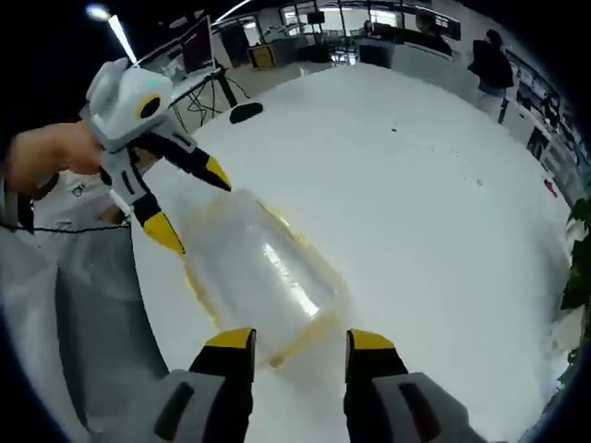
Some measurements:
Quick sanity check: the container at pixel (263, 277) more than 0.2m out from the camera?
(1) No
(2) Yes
2
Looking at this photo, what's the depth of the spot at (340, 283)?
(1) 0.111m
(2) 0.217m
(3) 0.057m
2
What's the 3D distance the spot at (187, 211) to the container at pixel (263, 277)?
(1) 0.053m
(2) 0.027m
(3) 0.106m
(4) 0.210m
4
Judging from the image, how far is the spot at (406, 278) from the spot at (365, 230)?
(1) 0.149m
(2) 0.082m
2
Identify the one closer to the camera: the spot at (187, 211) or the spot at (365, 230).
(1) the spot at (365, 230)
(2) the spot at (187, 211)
1
